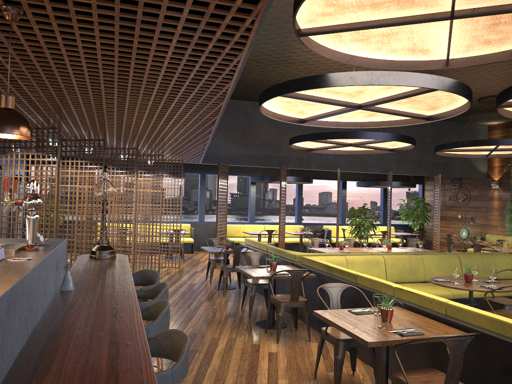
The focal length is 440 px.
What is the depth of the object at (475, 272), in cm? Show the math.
Edge pixels: (474, 264), (475, 281)
True size ≈ 21.9 cm
Size in pixels = √((475 − 474)² + (281 − 264)²) = 17 px
Depth = focal length × true size / size in pixels = 440 × 21.9 / 17 = 566.8 cm
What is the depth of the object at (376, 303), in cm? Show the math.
Edge pixels: (377, 294), (377, 315)
True size ≈ 18.5 cm
Size in pixels = 315 − 294 = 21 px
Depth = focal length × true size / size in pixels = 440 × 18.5 / 21 = 387.6 cm
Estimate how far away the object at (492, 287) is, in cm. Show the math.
Edge pixels: (480, 286), (505, 287)
True size ≈ 29.6 cm
Size in pixels = √((505 − 480)² + (287 − 286)²) = 25 px
Depth = focal length × true size / size in pixels = 440 × 29.6 / 25 = 521.0 cm
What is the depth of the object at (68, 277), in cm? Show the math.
Edge pixels: (67, 259), (67, 290)
True size ≈ 20.8 cm
Size in pixels = 290 − 259 = 31 px
Depth = focal length × true size / size in pixels = 440 × 20.8 / 31 = 295.2 cm
